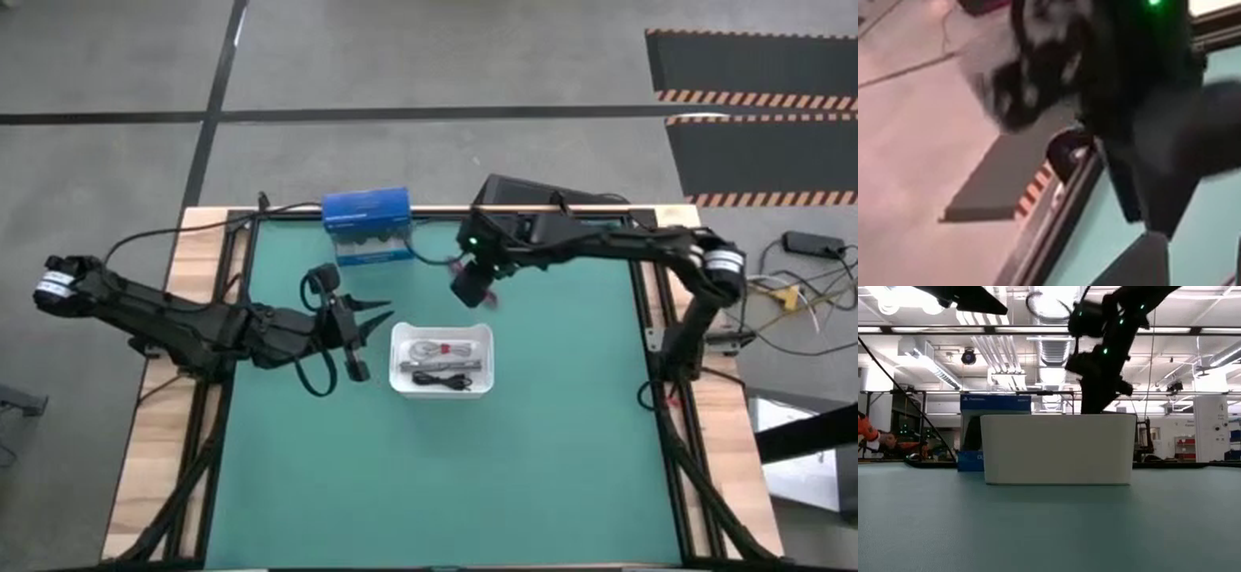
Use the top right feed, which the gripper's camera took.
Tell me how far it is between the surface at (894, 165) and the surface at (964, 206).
80.4cm
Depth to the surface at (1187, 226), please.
51.4cm
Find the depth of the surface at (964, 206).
249.5cm
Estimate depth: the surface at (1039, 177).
233.7cm
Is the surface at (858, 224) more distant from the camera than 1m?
yes
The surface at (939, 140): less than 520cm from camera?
yes
